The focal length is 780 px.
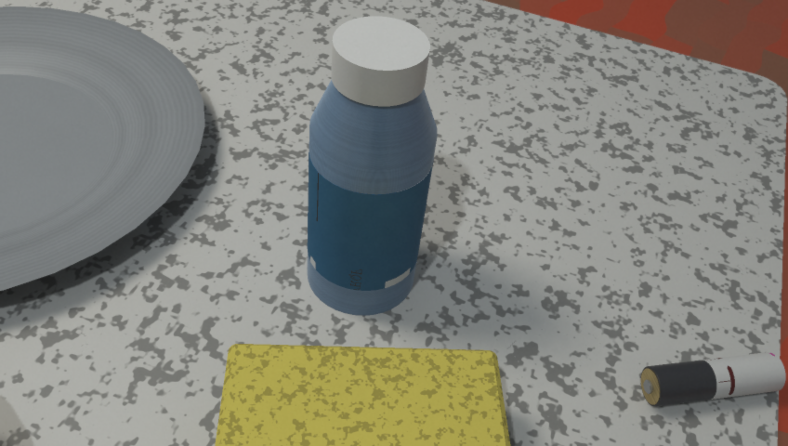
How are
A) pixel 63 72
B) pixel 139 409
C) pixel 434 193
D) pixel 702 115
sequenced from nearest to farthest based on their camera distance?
pixel 139 409 → pixel 434 193 → pixel 63 72 → pixel 702 115

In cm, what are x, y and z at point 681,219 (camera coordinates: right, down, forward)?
(13.0, -0.1, 35.5)

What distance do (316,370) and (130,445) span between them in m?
0.068

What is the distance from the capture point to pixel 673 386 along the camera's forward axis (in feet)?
0.901

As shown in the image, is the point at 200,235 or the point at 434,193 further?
the point at 434,193

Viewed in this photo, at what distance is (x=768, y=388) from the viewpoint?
0.284 m

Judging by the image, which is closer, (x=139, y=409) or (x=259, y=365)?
(x=259, y=365)

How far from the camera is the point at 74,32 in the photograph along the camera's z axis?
39.3 cm

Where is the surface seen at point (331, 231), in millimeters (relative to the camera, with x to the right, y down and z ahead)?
(-22, 3, 273)

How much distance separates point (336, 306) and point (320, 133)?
7.7 cm

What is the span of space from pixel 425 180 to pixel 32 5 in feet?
0.944

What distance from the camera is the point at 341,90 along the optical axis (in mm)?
240

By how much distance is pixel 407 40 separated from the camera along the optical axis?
241 mm

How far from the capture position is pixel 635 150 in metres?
0.387

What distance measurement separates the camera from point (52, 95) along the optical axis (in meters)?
0.371

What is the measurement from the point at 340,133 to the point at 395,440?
0.312 feet

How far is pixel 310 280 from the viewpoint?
304 mm
